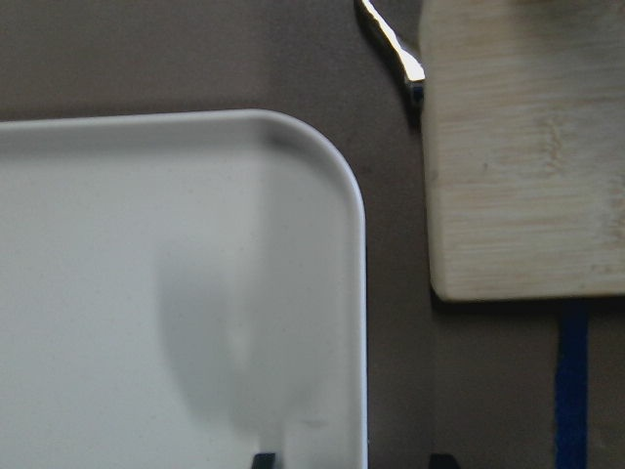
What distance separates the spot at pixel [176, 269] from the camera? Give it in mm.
Approx. 155 millimetres.
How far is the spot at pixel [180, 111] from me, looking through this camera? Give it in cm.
Approx. 15.1 centimetres.
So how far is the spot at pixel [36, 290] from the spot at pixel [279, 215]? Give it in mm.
Approx. 94 millimetres.
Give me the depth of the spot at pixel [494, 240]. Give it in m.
Approx. 0.130 metres.
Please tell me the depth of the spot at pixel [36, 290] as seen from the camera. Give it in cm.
Approx. 16.3 centimetres.
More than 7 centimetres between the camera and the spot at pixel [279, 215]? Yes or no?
Yes.
